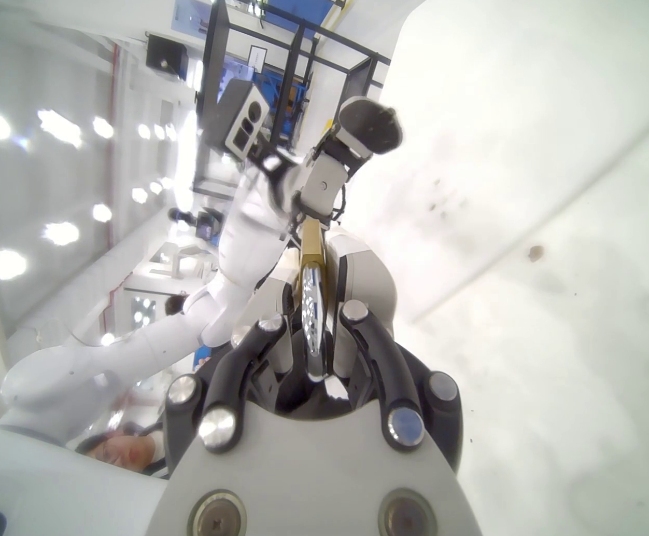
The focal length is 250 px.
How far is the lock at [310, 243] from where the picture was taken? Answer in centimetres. Maybe 11 centimetres.
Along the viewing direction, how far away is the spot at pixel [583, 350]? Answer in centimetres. Somewhere near 17 centimetres.
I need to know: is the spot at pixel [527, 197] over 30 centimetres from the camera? no
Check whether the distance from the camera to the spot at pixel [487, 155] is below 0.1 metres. no
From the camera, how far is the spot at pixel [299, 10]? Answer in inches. I'd estimate 140 inches.
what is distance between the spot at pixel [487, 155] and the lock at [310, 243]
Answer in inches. About 10 inches, straight-line.
